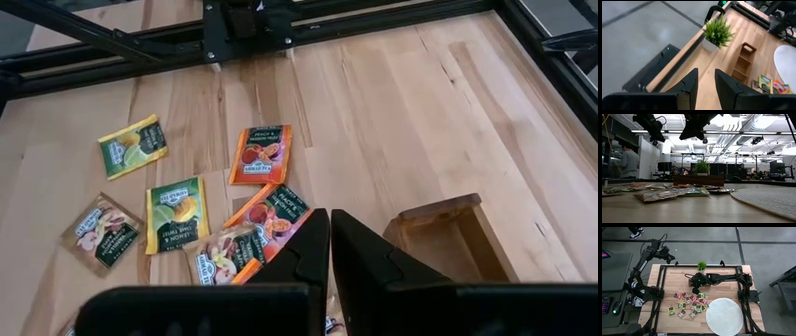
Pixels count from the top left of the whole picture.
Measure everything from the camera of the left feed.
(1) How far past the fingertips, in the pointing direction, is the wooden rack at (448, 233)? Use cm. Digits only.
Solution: 15.4
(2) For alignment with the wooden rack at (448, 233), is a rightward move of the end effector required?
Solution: yes
